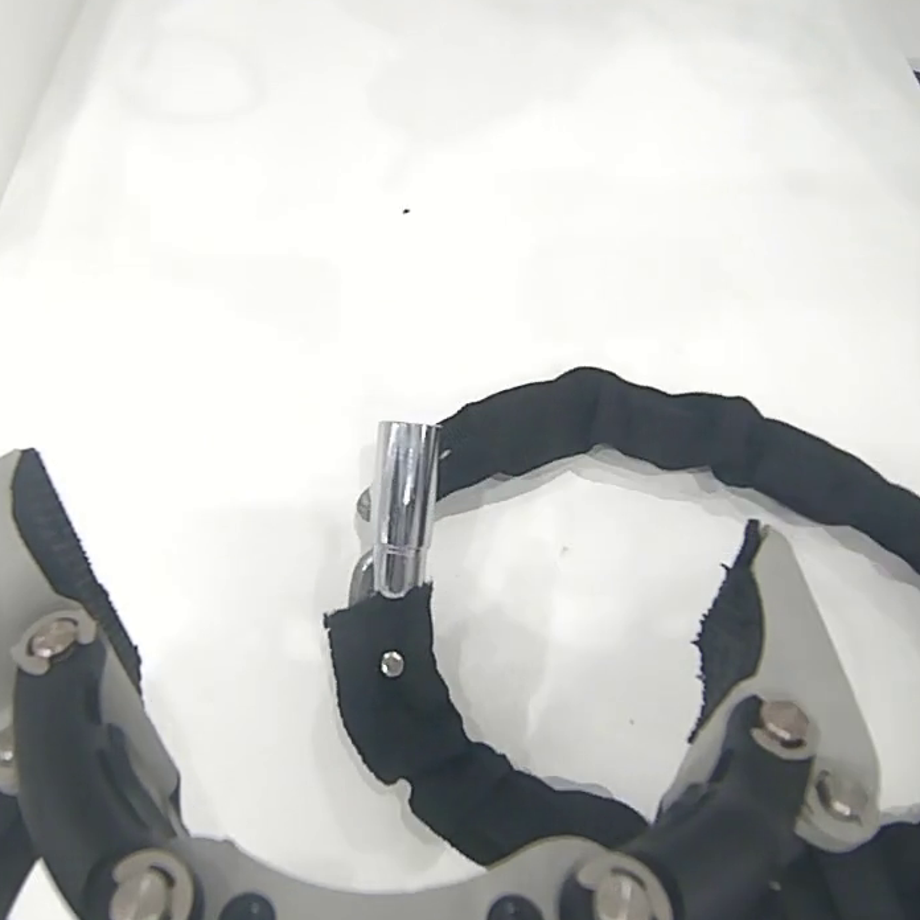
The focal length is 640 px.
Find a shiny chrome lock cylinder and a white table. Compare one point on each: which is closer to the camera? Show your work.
Shiny chrome lock cylinder: at (407, 508), depth ≈ 17.6 cm
White table: at (505, 102), depth ≈ 28.6 cm
Compare the depths: 17.6 < 28.6
Closer: shiny chrome lock cylinder
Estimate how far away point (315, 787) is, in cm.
18.6
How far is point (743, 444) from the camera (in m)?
0.200
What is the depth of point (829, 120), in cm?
27.4
